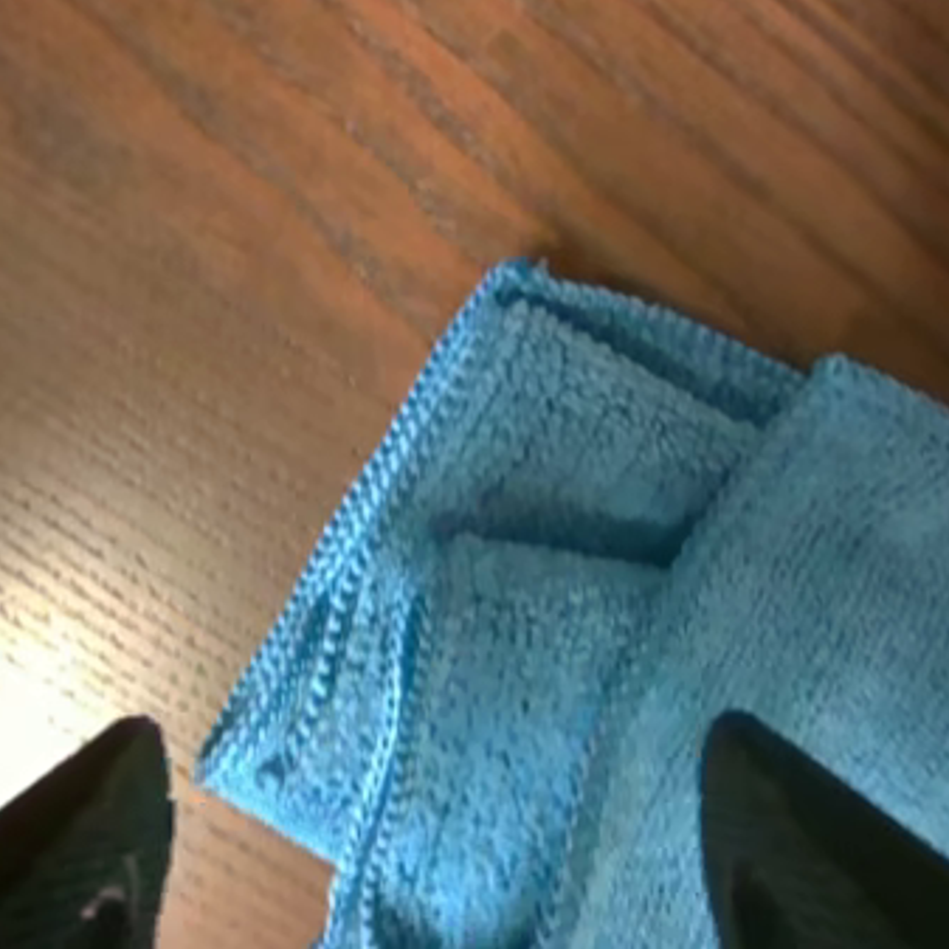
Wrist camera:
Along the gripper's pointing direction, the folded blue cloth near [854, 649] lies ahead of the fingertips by 0.043 m.
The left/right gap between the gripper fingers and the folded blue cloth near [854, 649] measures 0.066 m right.
